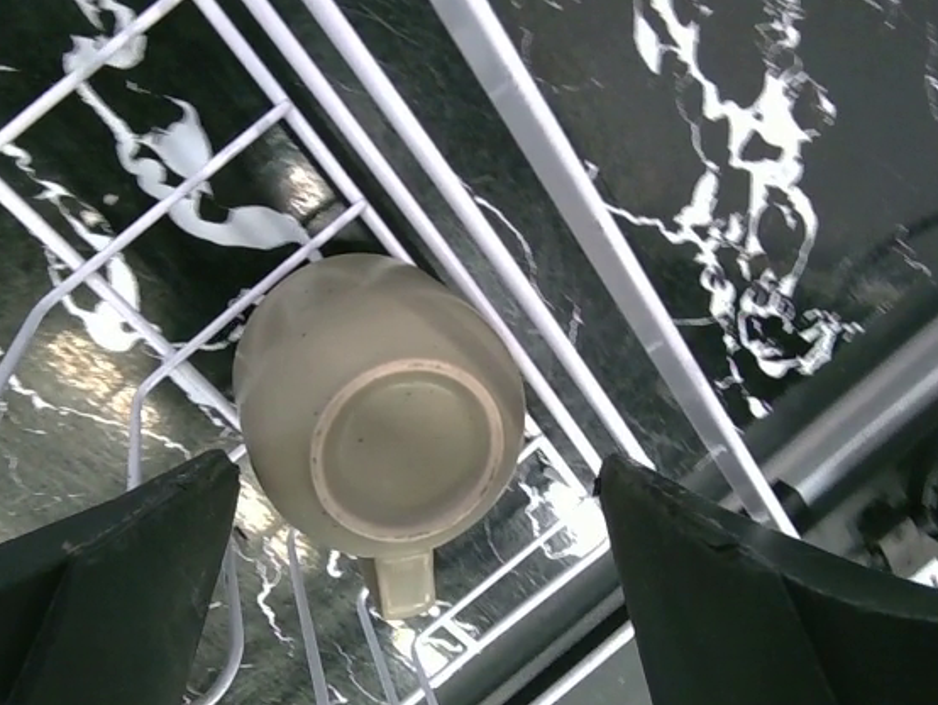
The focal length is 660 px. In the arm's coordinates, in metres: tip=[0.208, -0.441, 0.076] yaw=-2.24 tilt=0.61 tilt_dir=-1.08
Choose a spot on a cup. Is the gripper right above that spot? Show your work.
Cup: at (381, 410)
Where the gripper would land: (415, 468)
Offset right in the image ≈ -0.011 m
Offset up in the image ≈ 0.021 m
Image right, in the arm's axes = (cos(yaw), sin(yaw)) = (cos(-2.24), sin(-2.24)) = (-0.620, -0.784)
Image up, in the arm's axes = (-sin(yaw), cos(yaw)) = (0.784, -0.620)
Move = offset right × image right + offset up × image up = -0.011 × (-0.620, -0.784) + 0.021 × (0.784, -0.620) = (0.023, -0.004) m
Target = tip + move = (0.208, -0.441) + (0.023, -0.004) = (0.231, -0.445) m
Distance to move = √(0.023² + (-0.004)²) = 0.023 m
Lined up (within 0.02 m)? 0.023 ≥ 0.02, so no
